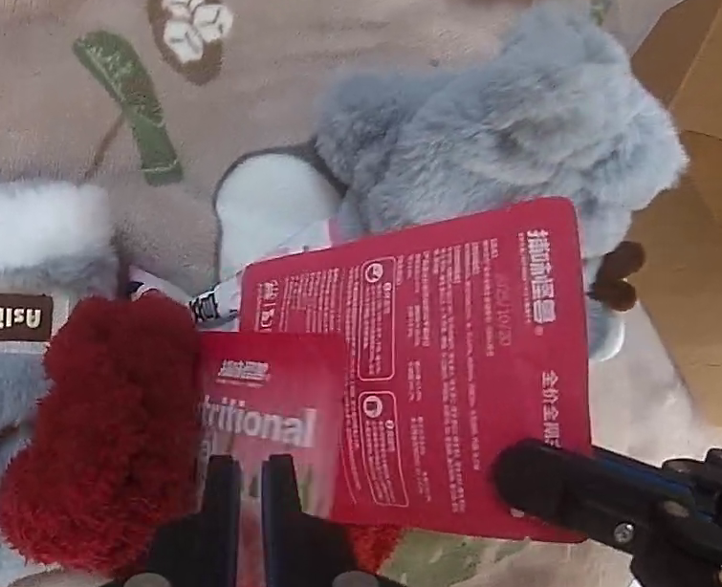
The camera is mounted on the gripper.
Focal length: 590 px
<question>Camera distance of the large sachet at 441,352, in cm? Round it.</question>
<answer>16 centimetres</answer>
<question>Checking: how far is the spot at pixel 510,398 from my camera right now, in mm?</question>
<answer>152 millimetres</answer>
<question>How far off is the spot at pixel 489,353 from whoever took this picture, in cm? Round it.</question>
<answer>16 centimetres</answer>
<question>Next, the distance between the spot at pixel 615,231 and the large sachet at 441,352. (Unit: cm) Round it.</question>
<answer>8 centimetres</answer>
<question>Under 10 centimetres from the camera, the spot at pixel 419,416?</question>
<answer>no</answer>
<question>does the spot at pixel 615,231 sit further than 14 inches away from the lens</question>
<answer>no</answer>
